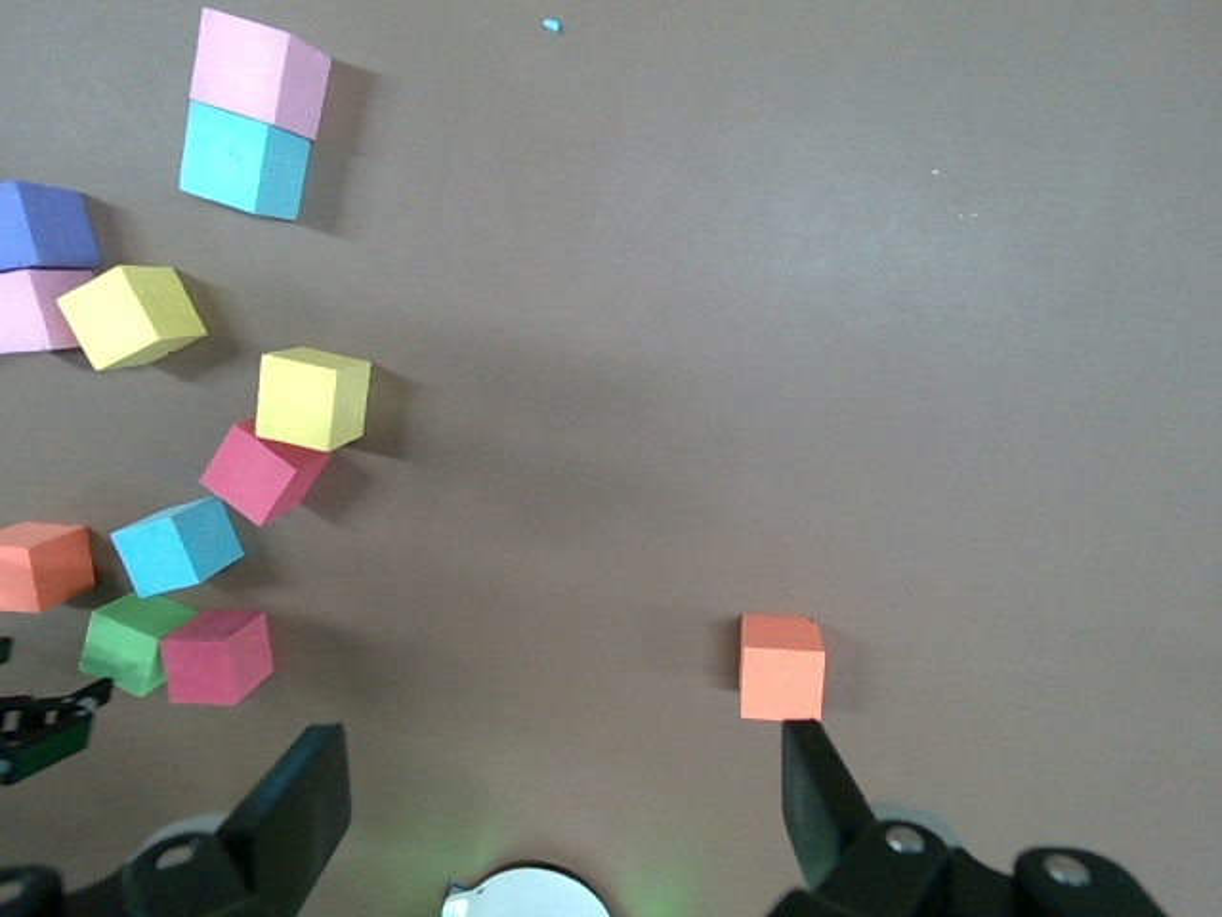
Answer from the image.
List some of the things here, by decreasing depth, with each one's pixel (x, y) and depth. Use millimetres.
1. green cube: [125, 635]; 612 mm
2. orange cube: [42, 566]; 611 mm
3. pink cube: [218, 656]; 603 mm
4. light blue cube: [178, 547]; 583 mm
5. pink cube: [262, 480]; 563 mm
6. pink cube: [31, 319]; 557 mm
7. orange cube: [781, 673]; 549 mm
8. yellow cube: [126, 316]; 545 mm
9. yellow cube: [310, 398]; 543 mm
10. light blue cube: [243, 163]; 509 mm
11. pink cube: [258, 71]; 492 mm

